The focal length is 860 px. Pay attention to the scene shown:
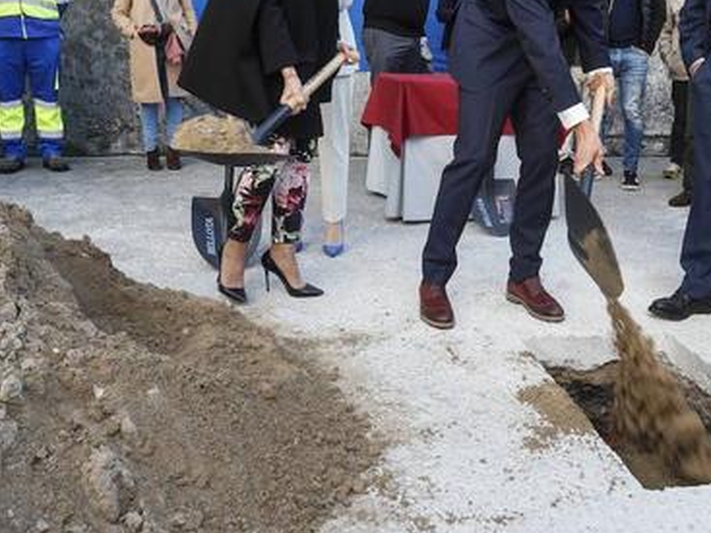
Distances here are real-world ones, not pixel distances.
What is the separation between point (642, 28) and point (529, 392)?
3901mm

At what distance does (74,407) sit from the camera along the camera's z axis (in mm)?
2206

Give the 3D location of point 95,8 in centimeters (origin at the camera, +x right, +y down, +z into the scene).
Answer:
(-189, -190, 643)

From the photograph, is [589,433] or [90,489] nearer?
[90,489]

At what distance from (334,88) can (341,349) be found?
4.53 ft

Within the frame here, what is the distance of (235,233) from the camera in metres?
3.45

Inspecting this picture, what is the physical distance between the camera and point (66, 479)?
6.57 ft

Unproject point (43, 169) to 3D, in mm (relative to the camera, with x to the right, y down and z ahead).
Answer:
(-2141, -684, 6193)

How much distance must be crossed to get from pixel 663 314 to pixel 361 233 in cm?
180

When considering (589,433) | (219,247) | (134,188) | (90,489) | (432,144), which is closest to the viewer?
(90,489)

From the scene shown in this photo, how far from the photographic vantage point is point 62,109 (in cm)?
654

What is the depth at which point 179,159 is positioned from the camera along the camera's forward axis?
6330mm

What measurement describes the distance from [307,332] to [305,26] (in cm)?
114

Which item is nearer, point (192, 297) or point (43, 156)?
point (192, 297)

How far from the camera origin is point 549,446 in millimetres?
2358

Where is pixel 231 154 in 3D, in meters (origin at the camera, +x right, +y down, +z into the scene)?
(-0.45, -0.42, 3.19)

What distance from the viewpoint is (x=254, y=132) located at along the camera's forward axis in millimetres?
3221

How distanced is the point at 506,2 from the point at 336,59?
0.74 meters

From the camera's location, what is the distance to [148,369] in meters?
2.41

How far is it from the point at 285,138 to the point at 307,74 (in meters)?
0.26

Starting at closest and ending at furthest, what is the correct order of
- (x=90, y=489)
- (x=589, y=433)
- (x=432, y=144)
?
(x=90, y=489) → (x=589, y=433) → (x=432, y=144)

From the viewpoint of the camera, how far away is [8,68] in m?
5.79

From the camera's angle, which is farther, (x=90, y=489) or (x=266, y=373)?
(x=266, y=373)
